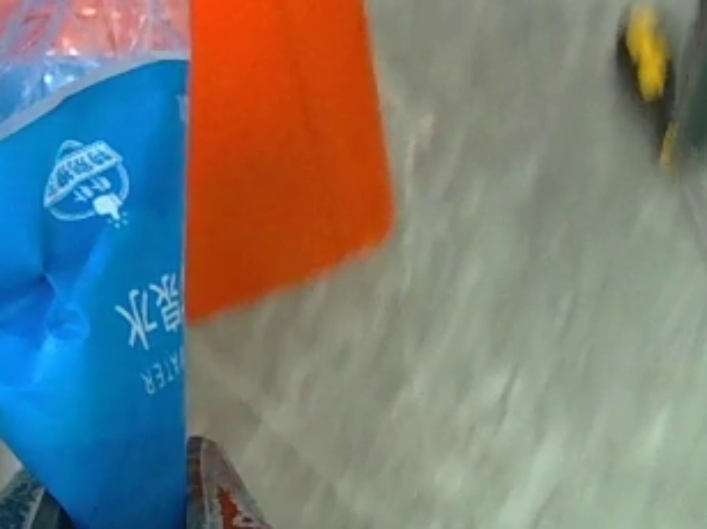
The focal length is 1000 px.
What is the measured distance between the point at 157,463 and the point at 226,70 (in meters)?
0.369

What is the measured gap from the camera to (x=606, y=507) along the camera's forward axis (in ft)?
1.561

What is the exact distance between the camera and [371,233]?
591 millimetres

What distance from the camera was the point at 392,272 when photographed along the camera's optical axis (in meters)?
0.591

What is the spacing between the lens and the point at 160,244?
4.43 inches

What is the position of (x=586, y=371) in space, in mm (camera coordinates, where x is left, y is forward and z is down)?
(-114, 526, 55)

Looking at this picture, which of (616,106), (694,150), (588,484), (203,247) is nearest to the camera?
(694,150)

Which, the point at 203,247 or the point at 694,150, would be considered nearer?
the point at 694,150

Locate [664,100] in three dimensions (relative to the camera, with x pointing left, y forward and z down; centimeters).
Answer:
(-17.2, 61.0, -9.2)

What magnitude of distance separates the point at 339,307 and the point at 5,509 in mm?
479

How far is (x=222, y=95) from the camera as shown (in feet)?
1.549

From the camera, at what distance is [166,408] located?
11.4cm

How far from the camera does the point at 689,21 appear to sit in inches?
26.83

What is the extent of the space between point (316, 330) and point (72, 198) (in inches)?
18.46

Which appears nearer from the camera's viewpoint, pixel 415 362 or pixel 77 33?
pixel 77 33

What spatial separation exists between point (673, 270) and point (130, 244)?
1.594ft

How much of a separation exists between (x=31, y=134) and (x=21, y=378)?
2.7 centimetres

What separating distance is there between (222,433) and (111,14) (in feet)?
1.464

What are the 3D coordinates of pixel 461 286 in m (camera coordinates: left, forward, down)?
(-0.058, 0.575, 0.013)

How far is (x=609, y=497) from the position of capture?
0.479 m

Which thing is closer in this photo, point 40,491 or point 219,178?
point 40,491

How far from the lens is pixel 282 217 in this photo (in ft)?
1.784

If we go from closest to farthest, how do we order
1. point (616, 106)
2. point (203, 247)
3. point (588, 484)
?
point (588, 484)
point (203, 247)
point (616, 106)
